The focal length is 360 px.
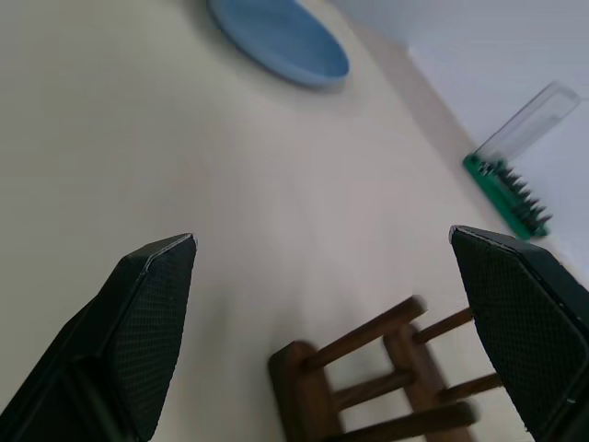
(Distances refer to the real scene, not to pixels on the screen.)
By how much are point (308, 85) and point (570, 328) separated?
1.272 ft

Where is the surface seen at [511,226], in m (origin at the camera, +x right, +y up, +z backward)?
(0.318, -0.008, -0.524)

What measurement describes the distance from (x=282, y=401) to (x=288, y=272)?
8.0 cm

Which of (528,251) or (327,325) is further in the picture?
(327,325)

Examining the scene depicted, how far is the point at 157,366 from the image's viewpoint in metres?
0.074

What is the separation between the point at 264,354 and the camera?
7.74 inches

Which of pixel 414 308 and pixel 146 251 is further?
pixel 414 308

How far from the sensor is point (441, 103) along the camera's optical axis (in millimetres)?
698

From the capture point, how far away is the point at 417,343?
237 millimetres

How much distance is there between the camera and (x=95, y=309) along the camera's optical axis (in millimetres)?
62

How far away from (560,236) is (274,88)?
51.6 centimetres

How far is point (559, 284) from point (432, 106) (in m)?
0.664

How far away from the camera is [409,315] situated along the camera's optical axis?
14.2cm

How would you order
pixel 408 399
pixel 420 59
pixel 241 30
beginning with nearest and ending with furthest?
1. pixel 408 399
2. pixel 241 30
3. pixel 420 59

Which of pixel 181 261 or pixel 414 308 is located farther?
pixel 414 308

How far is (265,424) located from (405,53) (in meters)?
0.796

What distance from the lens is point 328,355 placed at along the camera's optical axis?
173 millimetres

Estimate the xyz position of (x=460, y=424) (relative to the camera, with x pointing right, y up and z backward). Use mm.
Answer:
(57, -68, -121)

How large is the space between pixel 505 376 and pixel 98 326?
0.081 m

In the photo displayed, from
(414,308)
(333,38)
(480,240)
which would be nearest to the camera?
(480,240)

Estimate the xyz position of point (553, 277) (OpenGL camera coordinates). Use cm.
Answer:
(4.8, -1.0, -6.6)

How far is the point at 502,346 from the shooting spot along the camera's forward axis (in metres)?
0.078

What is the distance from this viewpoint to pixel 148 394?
69 millimetres
